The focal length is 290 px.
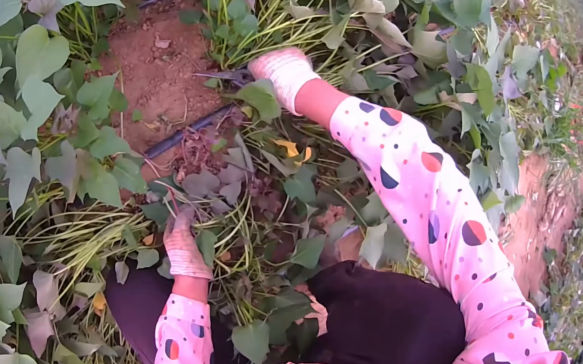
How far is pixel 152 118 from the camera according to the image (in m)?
0.51

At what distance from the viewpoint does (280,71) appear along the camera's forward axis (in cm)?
40.0

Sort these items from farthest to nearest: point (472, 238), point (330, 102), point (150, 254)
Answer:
point (150, 254), point (330, 102), point (472, 238)

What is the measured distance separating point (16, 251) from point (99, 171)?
15.7 cm

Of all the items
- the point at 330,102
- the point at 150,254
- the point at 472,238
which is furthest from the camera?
the point at 150,254

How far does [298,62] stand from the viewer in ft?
1.32

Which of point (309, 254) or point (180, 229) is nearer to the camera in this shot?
point (180, 229)

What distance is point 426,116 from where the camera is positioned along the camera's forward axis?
54.2 cm

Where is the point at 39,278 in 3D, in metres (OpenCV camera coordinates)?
(-0.363, 0.145, 0.294)

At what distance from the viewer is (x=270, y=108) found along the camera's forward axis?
0.41 meters

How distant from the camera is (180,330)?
366 millimetres

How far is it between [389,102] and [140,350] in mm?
618

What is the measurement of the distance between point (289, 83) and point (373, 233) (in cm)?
27.3

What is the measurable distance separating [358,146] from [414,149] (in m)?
0.07

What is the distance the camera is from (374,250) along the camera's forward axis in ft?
1.57

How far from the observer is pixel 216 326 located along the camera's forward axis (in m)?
0.46

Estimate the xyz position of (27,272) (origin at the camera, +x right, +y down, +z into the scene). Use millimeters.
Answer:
(-387, 139, 288)

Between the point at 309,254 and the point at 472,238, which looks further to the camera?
the point at 309,254

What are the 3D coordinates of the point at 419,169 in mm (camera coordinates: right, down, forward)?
(146, -14, 309)

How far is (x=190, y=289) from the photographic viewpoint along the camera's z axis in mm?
402

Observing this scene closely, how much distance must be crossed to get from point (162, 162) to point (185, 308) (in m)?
0.28

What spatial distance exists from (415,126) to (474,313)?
222 mm
